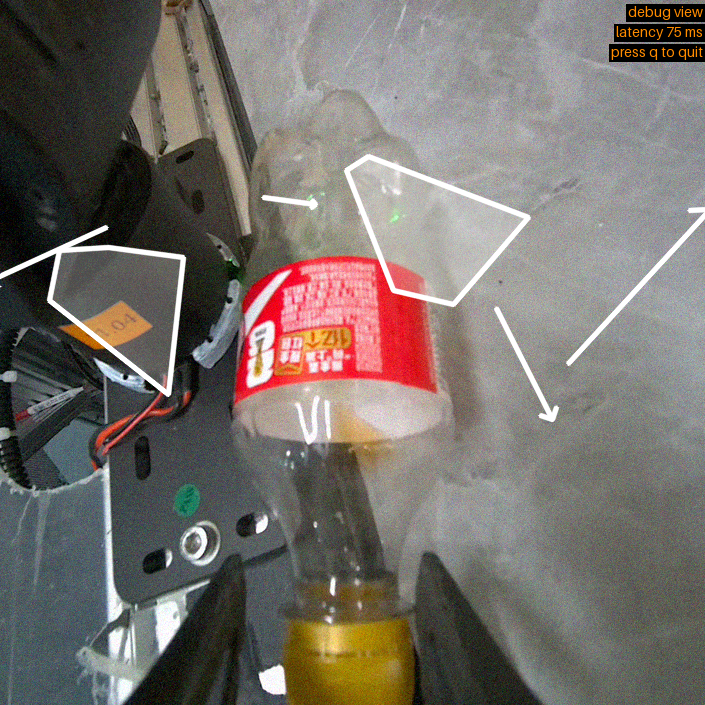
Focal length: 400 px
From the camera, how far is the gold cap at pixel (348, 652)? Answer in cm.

~7.2 cm

